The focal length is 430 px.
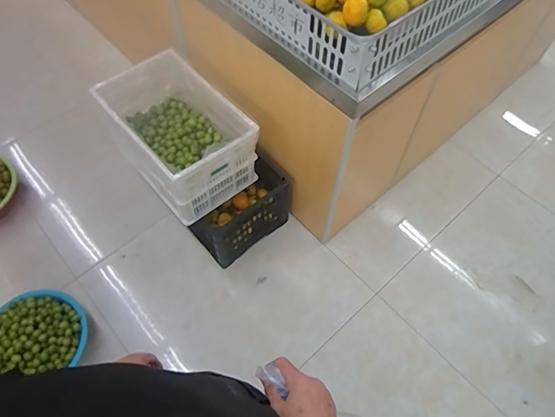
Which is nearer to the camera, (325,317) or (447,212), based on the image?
(325,317)

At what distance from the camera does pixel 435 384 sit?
1.409 m

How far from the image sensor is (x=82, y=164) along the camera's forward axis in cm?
182.7

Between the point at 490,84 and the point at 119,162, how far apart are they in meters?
1.577

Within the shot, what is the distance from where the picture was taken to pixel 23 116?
6.789 ft

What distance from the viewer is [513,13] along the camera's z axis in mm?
1378

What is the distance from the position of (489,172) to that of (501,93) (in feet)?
1.625

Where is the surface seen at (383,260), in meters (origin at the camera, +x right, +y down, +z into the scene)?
(0.408, 0.201, 1.641)

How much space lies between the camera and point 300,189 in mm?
1490

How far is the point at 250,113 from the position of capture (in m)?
1.466

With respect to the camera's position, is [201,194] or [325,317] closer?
[201,194]

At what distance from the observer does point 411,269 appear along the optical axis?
1629 mm

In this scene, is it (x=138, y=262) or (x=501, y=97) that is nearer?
(x=138, y=262)

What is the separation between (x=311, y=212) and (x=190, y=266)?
1.666 ft

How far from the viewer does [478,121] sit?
1.944m

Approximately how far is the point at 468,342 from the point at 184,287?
1035 millimetres

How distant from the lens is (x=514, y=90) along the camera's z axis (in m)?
2.038

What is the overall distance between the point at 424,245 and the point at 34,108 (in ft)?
6.352

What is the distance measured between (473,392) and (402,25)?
45.84 inches

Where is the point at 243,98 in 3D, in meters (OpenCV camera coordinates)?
(-0.117, -0.379, 1.465)

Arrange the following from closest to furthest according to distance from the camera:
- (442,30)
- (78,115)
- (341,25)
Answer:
(341,25)
(442,30)
(78,115)

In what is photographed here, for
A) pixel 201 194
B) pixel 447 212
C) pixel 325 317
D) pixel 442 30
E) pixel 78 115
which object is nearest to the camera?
pixel 442 30

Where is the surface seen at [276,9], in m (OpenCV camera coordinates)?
(-0.003, -0.496, 1.063)
